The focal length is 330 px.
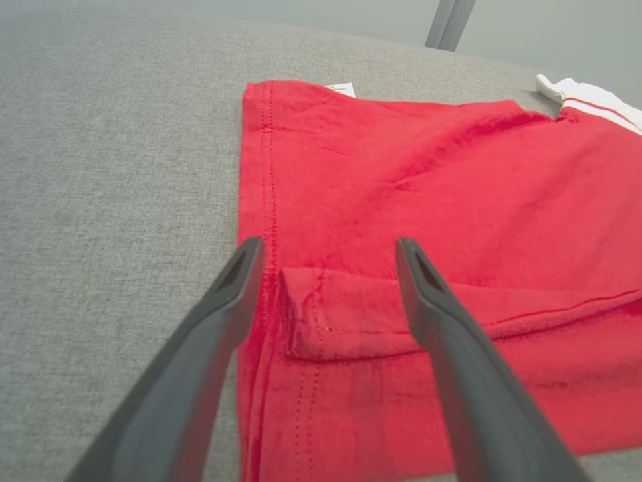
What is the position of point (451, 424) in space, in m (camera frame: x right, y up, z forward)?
(0.027, -0.038, 0.068)

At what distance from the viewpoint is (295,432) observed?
114 mm

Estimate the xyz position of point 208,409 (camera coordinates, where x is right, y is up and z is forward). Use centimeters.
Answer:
(-2.3, -3.5, 6.9)

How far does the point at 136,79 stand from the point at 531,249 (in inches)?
11.01

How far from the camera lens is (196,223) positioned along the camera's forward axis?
158mm

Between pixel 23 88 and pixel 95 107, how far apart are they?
0.06 meters

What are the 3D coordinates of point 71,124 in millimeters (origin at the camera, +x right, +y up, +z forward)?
(-147, 69, 187)

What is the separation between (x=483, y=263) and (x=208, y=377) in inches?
5.83

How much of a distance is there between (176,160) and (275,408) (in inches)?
5.42

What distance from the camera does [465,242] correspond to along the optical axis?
0.17 m

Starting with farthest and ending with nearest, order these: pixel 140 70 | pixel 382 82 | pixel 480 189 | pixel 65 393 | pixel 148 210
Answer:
pixel 382 82, pixel 140 70, pixel 480 189, pixel 148 210, pixel 65 393

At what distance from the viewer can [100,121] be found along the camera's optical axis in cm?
19.1

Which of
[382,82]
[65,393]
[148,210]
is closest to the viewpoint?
[65,393]

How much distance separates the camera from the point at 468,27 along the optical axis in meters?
0.65

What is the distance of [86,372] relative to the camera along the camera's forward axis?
11.7 cm

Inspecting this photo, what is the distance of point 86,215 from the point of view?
5.94 inches

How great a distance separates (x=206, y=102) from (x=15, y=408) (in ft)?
0.62

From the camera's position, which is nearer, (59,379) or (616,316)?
(59,379)

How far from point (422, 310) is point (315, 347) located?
0.05 m

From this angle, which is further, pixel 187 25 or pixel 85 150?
pixel 187 25

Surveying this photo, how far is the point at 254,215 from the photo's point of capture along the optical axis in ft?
0.53

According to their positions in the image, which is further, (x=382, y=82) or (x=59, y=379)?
(x=382, y=82)

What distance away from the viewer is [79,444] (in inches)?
4.19
